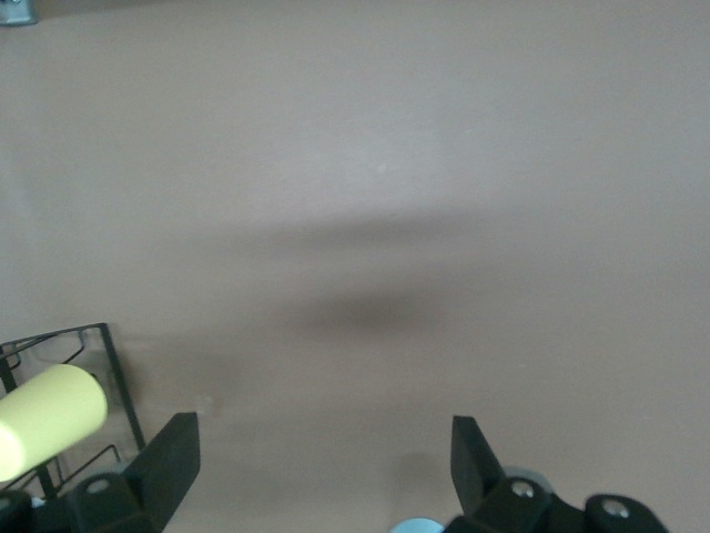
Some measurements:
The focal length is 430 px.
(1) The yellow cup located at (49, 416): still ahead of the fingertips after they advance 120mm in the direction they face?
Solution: Yes.
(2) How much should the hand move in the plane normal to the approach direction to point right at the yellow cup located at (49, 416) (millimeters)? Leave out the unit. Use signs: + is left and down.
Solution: 234, 79
